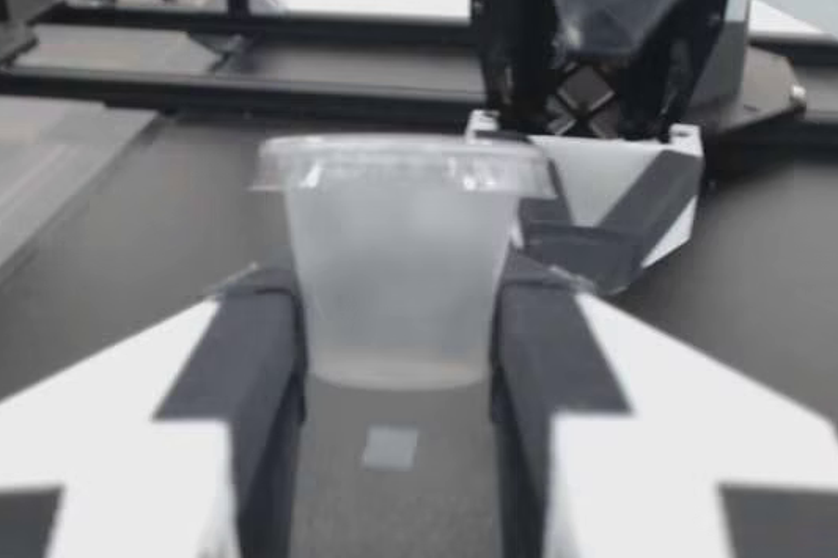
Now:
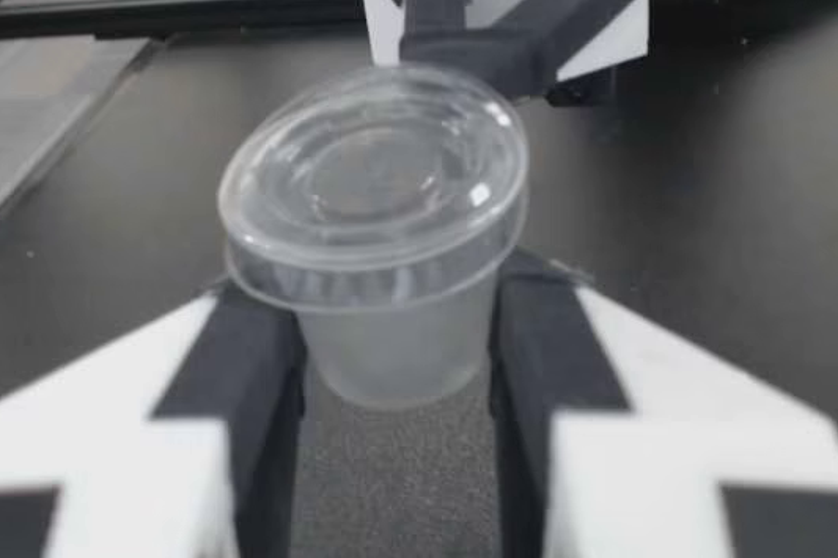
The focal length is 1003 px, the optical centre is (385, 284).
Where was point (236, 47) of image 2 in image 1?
[240, 132]
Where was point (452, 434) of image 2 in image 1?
[423, 523]
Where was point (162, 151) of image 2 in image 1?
[165, 224]
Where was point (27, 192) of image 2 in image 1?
[33, 249]
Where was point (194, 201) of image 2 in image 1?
[193, 277]
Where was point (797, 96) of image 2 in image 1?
[756, 241]
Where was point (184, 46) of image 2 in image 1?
[190, 124]
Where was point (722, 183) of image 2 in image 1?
[683, 314]
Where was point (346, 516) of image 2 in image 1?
out of view
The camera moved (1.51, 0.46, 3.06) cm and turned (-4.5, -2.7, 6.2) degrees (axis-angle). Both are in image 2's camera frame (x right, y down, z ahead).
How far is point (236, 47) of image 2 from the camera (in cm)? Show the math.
Match in image 1: (240, 132)
Lens distortion: small
Without the rotation = (240, 132) rotated by (4.5, 2.7, -6.2) degrees = (266, 66)
Shift in x = 266 - 236 = 30 px
Pixels from centre = 266 - 385 = -119 px
Depth = (focal length * move right - pixels from centre * move ahead) / shift = (1003 * 1.51 - (-119) * 3.06) / 30 = (1514.53 - (-364.14)) / 30 = 1878.67 / 30 = 62.6 cm
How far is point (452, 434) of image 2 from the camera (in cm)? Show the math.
Match in image 1: (423, 523)
Lens distortion: small
Without the rotation = (423, 523) rotated by (4.5, 2.7, -6.2) degrees = (491, 434)
Shift in x = 491 - 452 = 39 px
Pixels from centre = 491 - 385 = 106 px
Depth = (focal length * move right - pixels from centre * move ahead) / shift = (1003 * 1.51 - 106 * 3.06) / 39 = (1514.53 - 324.36) / 39 = 1190.17 / 39 = 30.5 cm
